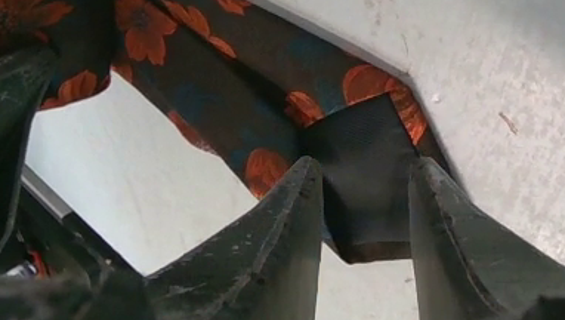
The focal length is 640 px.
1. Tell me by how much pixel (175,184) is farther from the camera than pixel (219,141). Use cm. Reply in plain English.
Pixel (175,184) is 8.5 cm farther back.
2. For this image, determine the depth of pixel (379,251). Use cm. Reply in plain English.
Close to 22.0 cm.
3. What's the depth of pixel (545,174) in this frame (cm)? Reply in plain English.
About 16.9 cm.
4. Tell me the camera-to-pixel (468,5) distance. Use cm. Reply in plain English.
Around 16.1 cm.
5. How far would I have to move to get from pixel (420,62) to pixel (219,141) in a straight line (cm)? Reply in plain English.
Roughly 9.0 cm.
